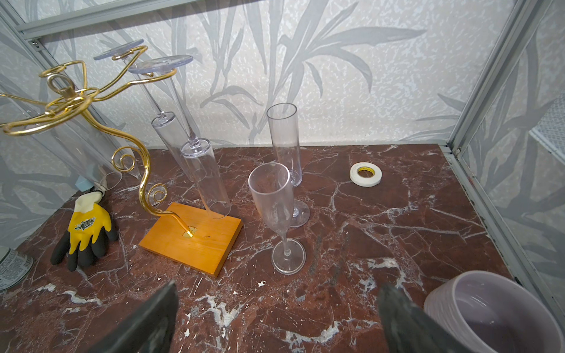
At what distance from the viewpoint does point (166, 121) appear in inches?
13.90

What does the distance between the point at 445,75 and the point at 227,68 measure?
0.553 metres

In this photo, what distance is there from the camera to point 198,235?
0.444m

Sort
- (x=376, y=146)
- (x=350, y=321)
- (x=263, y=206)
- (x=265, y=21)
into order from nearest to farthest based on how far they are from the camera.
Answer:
(x=263, y=206)
(x=350, y=321)
(x=265, y=21)
(x=376, y=146)

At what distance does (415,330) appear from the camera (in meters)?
0.070

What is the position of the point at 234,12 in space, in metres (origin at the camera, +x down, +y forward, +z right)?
(-0.364, 0.469, -0.098)

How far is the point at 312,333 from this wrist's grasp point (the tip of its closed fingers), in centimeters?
28.6

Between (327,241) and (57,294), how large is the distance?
1.937ft

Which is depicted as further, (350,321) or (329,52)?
(329,52)

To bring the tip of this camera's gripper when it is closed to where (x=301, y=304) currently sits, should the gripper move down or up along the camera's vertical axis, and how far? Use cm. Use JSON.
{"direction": "down", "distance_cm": 15.2}

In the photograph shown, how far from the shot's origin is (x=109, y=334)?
6.6 centimetres

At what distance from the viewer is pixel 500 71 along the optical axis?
1.381 ft

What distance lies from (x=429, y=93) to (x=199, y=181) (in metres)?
0.582

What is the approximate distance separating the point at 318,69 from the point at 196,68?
34.9cm

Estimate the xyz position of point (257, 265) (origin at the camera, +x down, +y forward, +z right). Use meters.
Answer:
(0.164, 0.399, -0.037)

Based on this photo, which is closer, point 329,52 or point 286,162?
point 286,162

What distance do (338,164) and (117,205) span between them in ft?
2.141

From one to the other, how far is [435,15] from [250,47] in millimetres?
410

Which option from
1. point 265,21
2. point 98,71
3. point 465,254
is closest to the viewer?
point 465,254

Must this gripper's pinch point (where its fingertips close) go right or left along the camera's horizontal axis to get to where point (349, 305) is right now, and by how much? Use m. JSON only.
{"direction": "right", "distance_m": 0.121}

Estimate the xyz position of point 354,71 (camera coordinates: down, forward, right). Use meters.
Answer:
(-0.253, 0.504, 0.201)

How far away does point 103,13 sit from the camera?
48.7 centimetres

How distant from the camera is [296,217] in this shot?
0.453m

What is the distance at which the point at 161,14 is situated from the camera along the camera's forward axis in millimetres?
497

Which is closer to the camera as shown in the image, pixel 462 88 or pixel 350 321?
pixel 350 321

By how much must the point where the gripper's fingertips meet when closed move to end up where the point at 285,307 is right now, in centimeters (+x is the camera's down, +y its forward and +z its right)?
(15.8, 24.6, 1.5)

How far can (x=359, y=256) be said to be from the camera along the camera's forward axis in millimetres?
378
